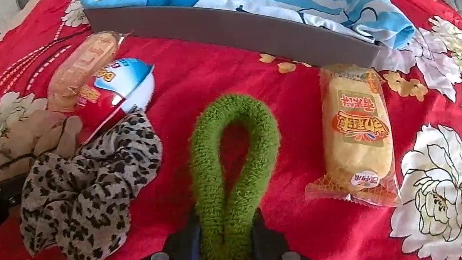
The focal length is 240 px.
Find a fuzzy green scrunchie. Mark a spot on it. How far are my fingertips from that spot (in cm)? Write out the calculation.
Where the fingertips would meet: pixel (228, 216), depth ≈ 12.9 cm
Fuzzy green scrunchie: pixel (225, 218), depth ≈ 10.1 cm
Ahead = object depth − fingertip depth = 10.1 − 12.9 = -2.8 cm
Right of the fingertips ≈ -0.2 cm
Down from the fingertips ≈ -0.7 cm
Straight-line distance = √(ahead² + right² + down²) = √((-2.8)² + (-0.2)² + (-0.7)²) = 2.9 cm
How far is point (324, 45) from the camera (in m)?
0.16
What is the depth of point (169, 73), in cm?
17.8
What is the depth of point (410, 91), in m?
0.15
